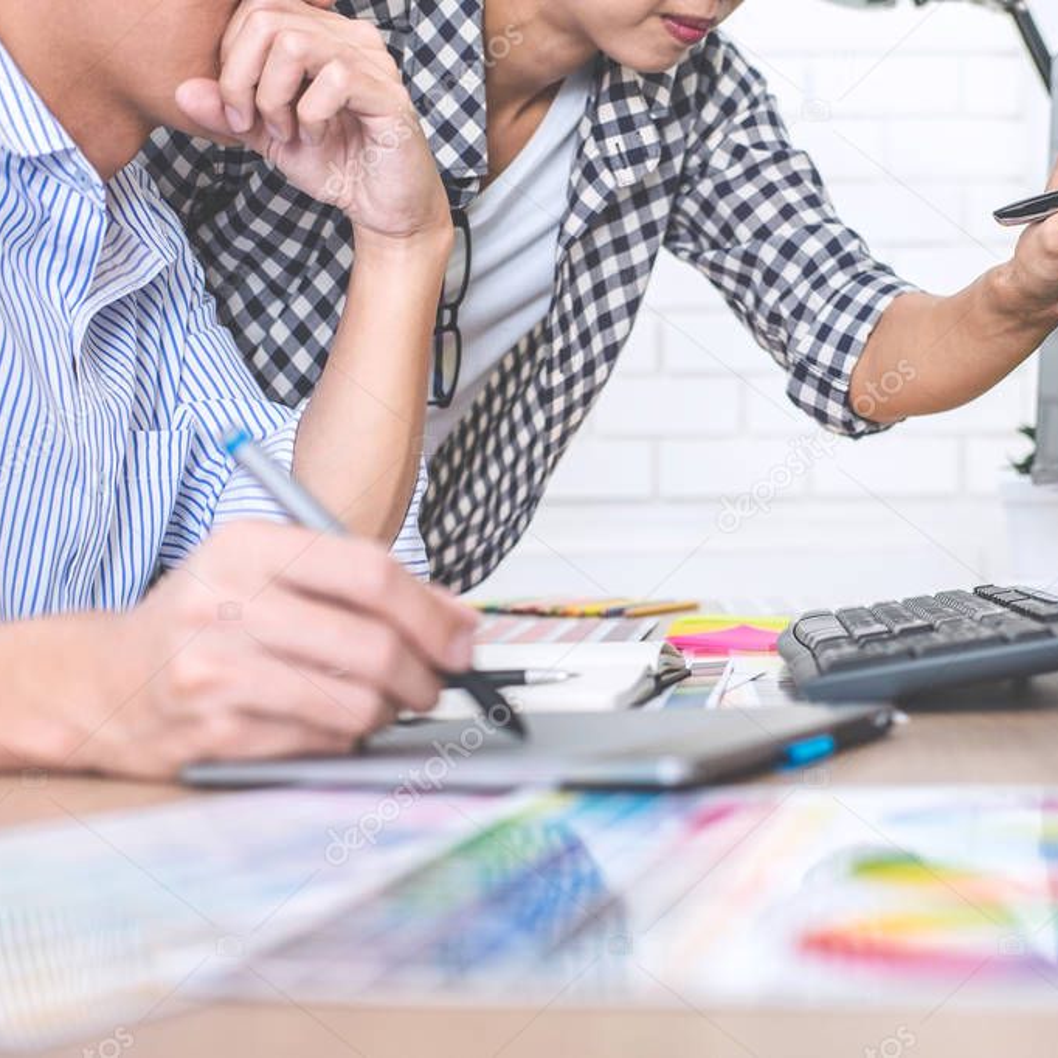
1. Which is closer to where the photo was taken from, pixel [64, 245] or the tablet device seen at [577, 750]?
the tablet device seen at [577, 750]
2. Between pixel [605, 791] and the black keyboard seen at [950, 643], which is at greater depth?
the black keyboard seen at [950, 643]
3. What's the range from the camera to pixel [217, 641] in inches? A rough figure will do.
27 inches
4. Checking: how far is the black pen seen at [334, 526] from my camera right now in inches? A rough figure will do.
29 inches
5. Distance, the black pen seen at [334, 526] to pixel [605, 791] in inches? A rough figure will do.
6 inches
6. Estimate the real-world distance between pixel [159, 672] and the tablet device seen at [577, 750]. Give it in inches. A rough figure will do.
6 inches
7. depth from camera for pixel [159, 672]
Give it in inches. A rough figure will do.
27 inches
